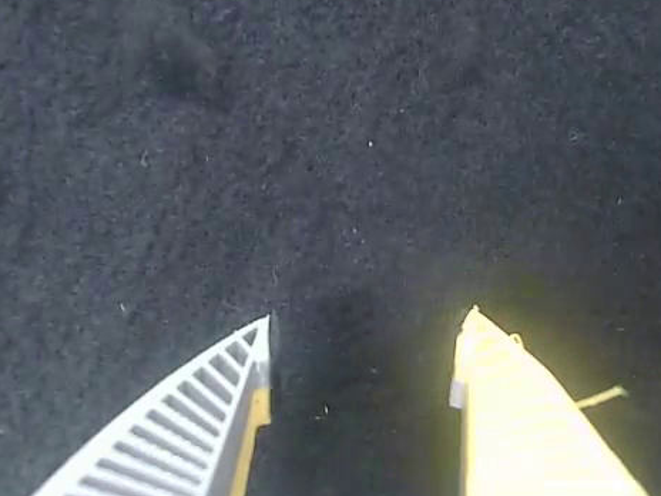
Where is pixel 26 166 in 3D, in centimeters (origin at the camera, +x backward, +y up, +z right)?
(-14.1, 1.8, -6.5)

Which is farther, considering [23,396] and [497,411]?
[23,396]

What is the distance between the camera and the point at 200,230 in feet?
0.468

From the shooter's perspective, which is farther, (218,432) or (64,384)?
(64,384)

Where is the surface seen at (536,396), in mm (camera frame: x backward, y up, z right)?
(-100, -23, 32)

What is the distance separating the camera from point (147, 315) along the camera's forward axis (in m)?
0.140

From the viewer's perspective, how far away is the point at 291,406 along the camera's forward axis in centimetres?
14.1

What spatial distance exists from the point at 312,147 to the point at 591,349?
3.12 inches

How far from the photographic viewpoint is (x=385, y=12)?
0.496 ft

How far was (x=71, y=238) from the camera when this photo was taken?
140 millimetres

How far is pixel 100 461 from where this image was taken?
0.095 m

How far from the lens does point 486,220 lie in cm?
14.9

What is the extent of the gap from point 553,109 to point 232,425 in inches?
4.10

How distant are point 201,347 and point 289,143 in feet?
0.161

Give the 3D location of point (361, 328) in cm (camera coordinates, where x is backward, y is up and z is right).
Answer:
(-14.4, -1.8, 0.7)

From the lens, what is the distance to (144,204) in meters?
0.142

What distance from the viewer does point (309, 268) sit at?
0.473ft

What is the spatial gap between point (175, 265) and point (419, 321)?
55 mm

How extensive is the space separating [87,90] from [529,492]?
0.119 meters

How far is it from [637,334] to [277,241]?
86mm
